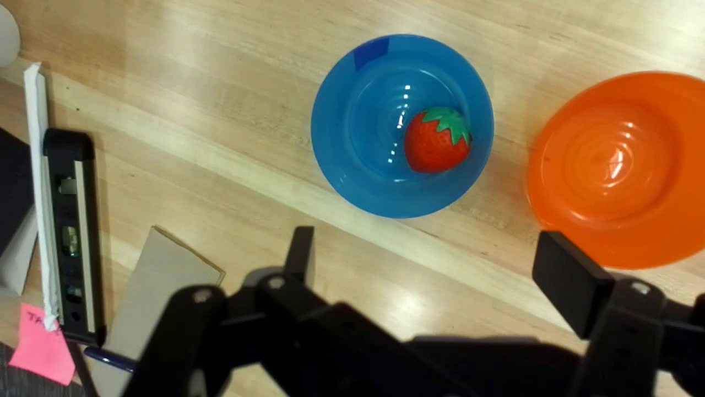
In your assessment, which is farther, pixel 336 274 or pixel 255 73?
pixel 336 274

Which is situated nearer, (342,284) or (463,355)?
(463,355)

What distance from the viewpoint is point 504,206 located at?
1.017 ft

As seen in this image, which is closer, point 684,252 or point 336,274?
point 684,252

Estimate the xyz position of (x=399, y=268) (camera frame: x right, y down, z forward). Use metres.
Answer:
(0.039, 0.059, 0.343)

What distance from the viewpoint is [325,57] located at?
1.014 feet

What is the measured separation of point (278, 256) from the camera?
14.42 inches

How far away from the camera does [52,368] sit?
18.22 inches

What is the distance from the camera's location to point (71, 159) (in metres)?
0.366

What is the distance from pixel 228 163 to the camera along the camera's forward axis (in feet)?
1.148

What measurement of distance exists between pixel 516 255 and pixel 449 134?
4.80 inches

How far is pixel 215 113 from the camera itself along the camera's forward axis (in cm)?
34.1

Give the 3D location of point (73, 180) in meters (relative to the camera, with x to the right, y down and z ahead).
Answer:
(-0.260, -0.017, 0.376)

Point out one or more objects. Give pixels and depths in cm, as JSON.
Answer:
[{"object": "strawberry", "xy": [432, 148], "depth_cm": 26.6}, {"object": "orange bowl", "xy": [611, 160], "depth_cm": 28.3}, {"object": "blue bowl", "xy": [374, 137], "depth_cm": 31.4}]

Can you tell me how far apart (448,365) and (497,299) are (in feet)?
0.896

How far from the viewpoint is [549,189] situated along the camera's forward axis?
29.3cm

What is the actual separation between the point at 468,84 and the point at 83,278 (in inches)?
15.59

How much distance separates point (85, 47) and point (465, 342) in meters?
0.401
